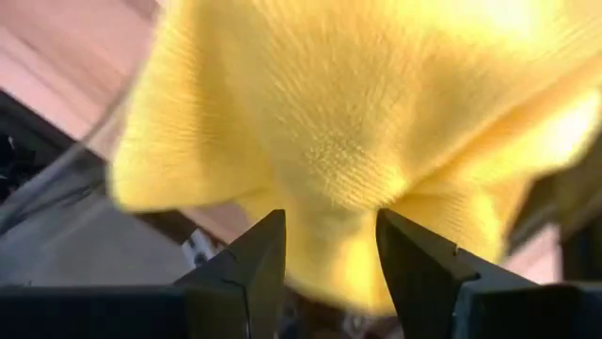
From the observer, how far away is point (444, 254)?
0.071 m

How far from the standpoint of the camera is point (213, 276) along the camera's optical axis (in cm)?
6.2

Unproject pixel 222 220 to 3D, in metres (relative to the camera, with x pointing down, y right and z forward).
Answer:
(0.034, -0.058, 0.209)

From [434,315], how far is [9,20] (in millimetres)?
234

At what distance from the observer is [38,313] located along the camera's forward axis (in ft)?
0.113

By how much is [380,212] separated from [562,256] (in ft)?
0.314

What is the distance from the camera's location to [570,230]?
5.21 inches

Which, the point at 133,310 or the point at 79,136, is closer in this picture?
the point at 133,310

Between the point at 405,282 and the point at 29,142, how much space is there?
21.9 centimetres

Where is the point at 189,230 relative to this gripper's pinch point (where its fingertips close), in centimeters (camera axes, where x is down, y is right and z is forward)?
(2.2, -9.0, 9.8)

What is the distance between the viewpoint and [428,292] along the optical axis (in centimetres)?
7.0

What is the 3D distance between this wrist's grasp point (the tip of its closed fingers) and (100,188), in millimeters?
164

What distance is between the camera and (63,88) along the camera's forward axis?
0.565 feet

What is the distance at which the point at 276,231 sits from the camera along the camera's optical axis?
86 mm

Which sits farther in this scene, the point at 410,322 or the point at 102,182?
the point at 102,182

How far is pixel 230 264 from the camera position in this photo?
67 millimetres

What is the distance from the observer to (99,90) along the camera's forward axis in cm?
17.5

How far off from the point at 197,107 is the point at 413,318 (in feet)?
0.305

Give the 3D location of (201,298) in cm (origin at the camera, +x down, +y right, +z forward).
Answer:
(1.7, -1.4, 4.0)

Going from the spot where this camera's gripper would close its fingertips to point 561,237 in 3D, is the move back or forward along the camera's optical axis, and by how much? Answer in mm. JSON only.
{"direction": "forward", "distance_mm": 25}

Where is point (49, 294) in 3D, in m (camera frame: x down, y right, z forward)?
(0.014, -0.030, 0.035)

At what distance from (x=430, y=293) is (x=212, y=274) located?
49mm

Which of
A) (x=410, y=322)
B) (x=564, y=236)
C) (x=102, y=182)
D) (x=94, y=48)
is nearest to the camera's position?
(x=410, y=322)

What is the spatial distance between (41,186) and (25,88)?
0.194ft

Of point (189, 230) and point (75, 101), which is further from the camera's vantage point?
point (189, 230)

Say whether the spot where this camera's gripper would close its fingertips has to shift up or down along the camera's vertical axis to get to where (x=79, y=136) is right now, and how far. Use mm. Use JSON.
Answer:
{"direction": "up", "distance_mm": 39}

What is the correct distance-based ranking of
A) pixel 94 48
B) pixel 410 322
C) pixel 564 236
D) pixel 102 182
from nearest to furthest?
pixel 410 322, pixel 564 236, pixel 94 48, pixel 102 182
